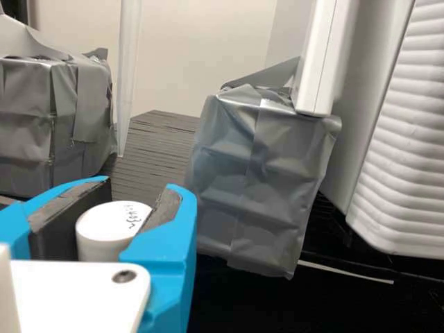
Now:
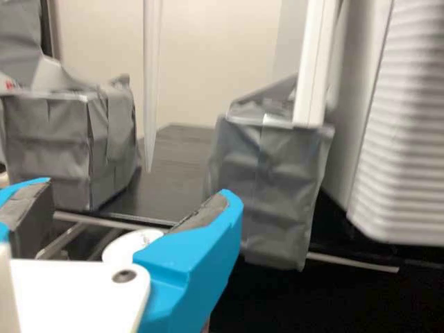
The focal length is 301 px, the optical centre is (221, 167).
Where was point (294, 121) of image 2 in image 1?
[298, 107]
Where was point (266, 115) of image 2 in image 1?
[262, 100]
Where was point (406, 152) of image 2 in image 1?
[425, 153]
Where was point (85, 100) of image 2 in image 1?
[49, 65]
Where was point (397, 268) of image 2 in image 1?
[392, 281]
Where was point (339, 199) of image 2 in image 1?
[338, 203]
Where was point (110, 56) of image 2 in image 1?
[92, 34]
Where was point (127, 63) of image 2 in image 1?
[109, 43]
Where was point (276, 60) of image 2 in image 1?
[270, 50]
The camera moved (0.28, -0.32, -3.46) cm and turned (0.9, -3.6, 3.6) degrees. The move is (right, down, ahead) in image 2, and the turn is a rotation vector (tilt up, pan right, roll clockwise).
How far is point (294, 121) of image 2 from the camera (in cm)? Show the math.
In image 1: (298, 107)
Lens distortion: small
Corrected for the turn = (298, 107) rotated by (-0.9, 3.6, -3.6) degrees = (314, 105)
Parallax in x = 314 - 294 = 20 px
Pixels from centre = 314 - 221 = 93 px
Depth = (focal length * move right - pixels from centre * move ahead) / parallax = (301 * 0.28 - 93 * (-3.46)) / 20 = (84.28 - (-321.78)) / 20 = 406.06 / 20 = 20.3 cm
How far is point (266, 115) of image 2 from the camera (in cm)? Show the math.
In image 1: (262, 100)
Lens distortion: small
Corrected for the turn = (262, 100) rotated by (-0.9, 3.6, -3.6) degrees = (277, 101)
Parallax in y = 101 - 115 = -14 px
Pixels from centre = 101 - 167 = -66 px
Depth = (focal length * move down - pixels from centre * move ahead) / parallax = (301 * (-0.32) - (-66) * (-3.46)) / (-14) = (-96.32 - 228.36) / (-14) = -324.68 / (-14) = 23.2 cm
